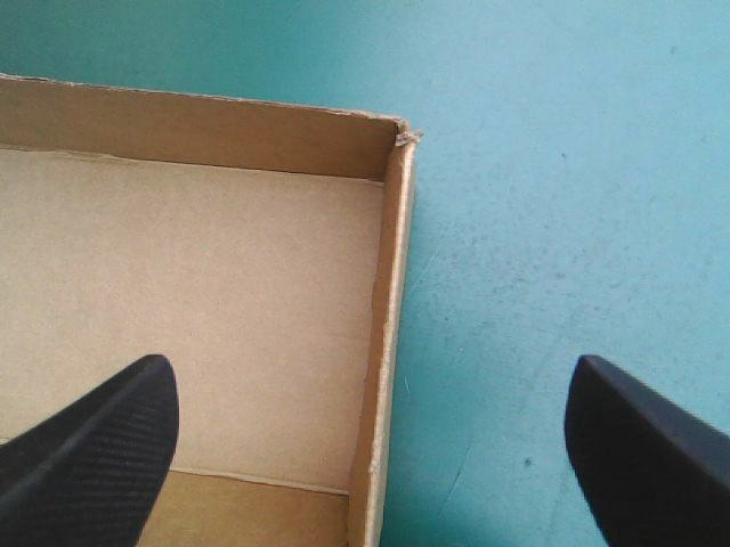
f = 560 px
Question: How far away from the fingertips is the box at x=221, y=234? Answer in a sentence.
Answer: The straight-line distance between the gripper tips and the box is 0.234 m.

